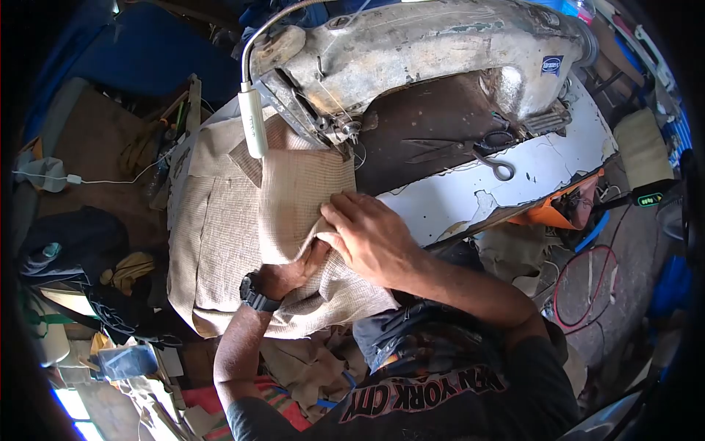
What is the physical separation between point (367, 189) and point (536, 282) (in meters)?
1.050

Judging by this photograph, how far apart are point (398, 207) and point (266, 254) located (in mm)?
203

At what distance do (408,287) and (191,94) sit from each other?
1.152m

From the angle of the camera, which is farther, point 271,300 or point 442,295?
point 271,300

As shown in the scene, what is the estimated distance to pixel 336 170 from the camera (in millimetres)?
363

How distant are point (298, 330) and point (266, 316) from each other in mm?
167

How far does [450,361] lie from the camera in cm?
30.6

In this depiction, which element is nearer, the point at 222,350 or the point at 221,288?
the point at 222,350

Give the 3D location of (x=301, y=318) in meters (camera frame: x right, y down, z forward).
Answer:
(-0.118, 0.218, 0.444)

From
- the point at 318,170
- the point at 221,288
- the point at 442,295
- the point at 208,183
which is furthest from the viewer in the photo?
the point at 208,183

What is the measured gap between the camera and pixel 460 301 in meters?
0.260

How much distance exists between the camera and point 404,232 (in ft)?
0.928

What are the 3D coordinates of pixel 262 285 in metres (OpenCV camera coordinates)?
(-0.141, 0.102, 0.306)

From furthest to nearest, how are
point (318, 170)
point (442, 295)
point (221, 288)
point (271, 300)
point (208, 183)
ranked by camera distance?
point (208, 183)
point (221, 288)
point (318, 170)
point (271, 300)
point (442, 295)

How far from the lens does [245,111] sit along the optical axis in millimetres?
197

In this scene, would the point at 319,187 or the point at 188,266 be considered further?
the point at 188,266

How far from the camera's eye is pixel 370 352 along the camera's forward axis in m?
0.504

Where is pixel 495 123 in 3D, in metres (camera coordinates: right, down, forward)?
(0.243, -0.164, 0.315)

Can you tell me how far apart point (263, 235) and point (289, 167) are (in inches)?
3.91

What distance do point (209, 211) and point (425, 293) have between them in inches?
18.75

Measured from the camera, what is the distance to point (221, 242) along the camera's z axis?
1.373 ft

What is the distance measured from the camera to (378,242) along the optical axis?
0.261 meters

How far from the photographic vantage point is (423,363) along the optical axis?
12.56 inches
